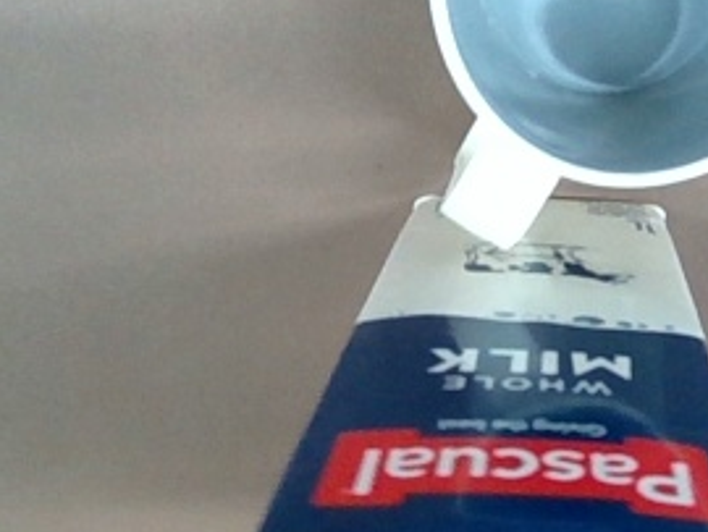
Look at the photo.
Operator: Tell me the depth offset from the surface at (504, 425) to the surface at (494, 148). [cm]
Robot: ~6.3 cm
Operator: How far is the milk located at (525, 462) from where the picture was taken, in cm?
Robot: ~13.9 cm
Operator: In this image, is the surface at (326, 148) over 20 cm away from the camera? Yes or no?
Robot: Yes
Operator: Depth check: is the surface at (641, 182) in front of the surface at (208, 77) from the camera's point of view? Yes or no?
Robot: Yes
Operator: Taking the surface at (580, 454) as the closer one, how much farther is the surface at (166, 475), in cm?
Robot: ~20.8 cm
